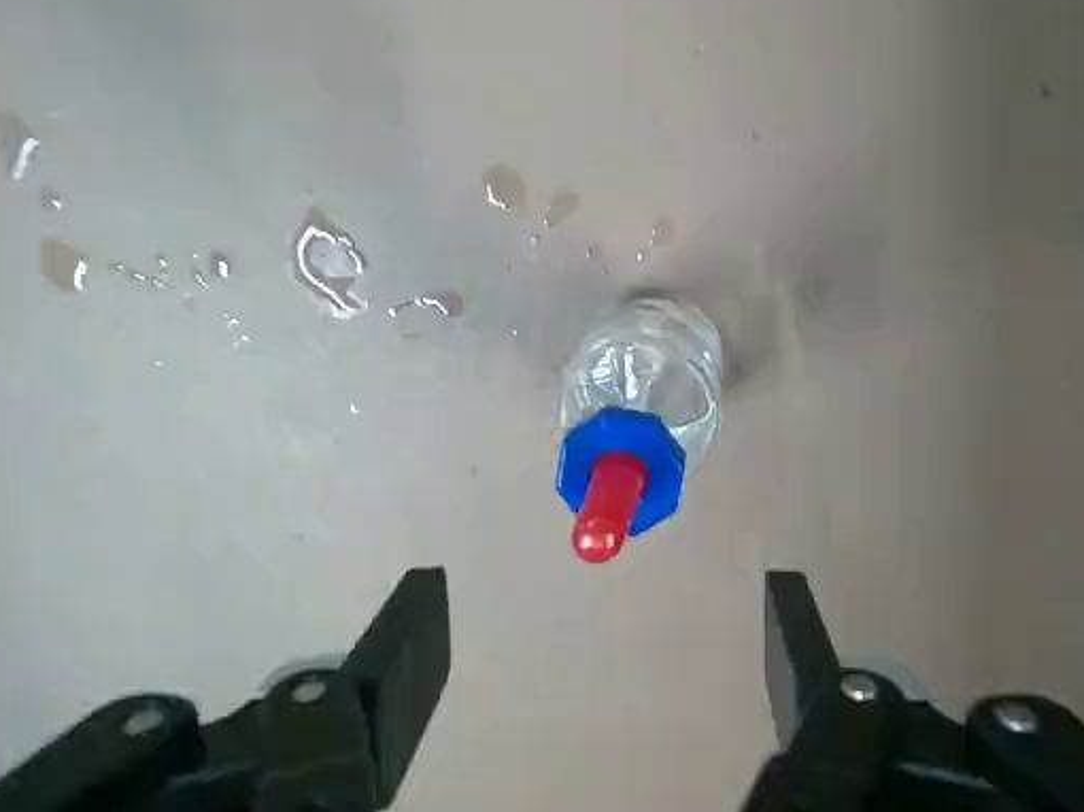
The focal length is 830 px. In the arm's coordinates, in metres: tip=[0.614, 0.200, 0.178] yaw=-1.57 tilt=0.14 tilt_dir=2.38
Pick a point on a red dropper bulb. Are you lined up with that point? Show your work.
Red dropper bulb: at (608, 511)
Where the gripper would land: (649, 458)
Error right in the image ≈ -0.007 m
Error up in the image ≈ -0.005 m
Image right, in the arm's axes = (cos(yaw), sin(yaw)) = (cos(-1.57), sin(-1.57)) = (0.001, -1.000)
Image up, in the arm's axes = (-sin(yaw), cos(yaw)) = (1.000, 0.001)
Move = error right × image right + error up × image up = -0.007 × (0.001, -1.000) + (-0.005) × (1.000, 0.001) = (-0.005, 0.007) m
Goal = tip + move = (0.614, 0.200) + (-0.005, 0.007) = (0.609, 0.207) m
Length of the move = √((-0.005)² + 0.007²) = 0.009 m
Lined up (within 0.02 m)? 0.009 < 0.02, so yes
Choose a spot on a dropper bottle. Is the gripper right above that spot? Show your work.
Dropper bottle: at (642, 377)
Where the gripper would land: (649, 458)
Error right in the image ≈ -0.006 m
Error up in the image ≈ 0.011 m
Image right, in the arm's axes = (cos(yaw), sin(yaw)) = (cos(-1.57), sin(-1.57)) = (0.001, -1.000)
Image up, in the arm's axes = (-sin(yaw), cos(yaw)) = (1.000, 0.001)
Move = error right × image right + error up × image up = -0.006 × (0.001, -1.000) + 0.011 × (1.000, 0.001) = (0.011, 0.006) m
Goal = tip + move = (0.614, 0.200) + (0.011, 0.006) = (0.625, 0.206) m
Length of the move = √(0.011² + 0.006²) = 0.013 m
Lined up (within 0.02 m)? 0.013 < 0.02, so yes
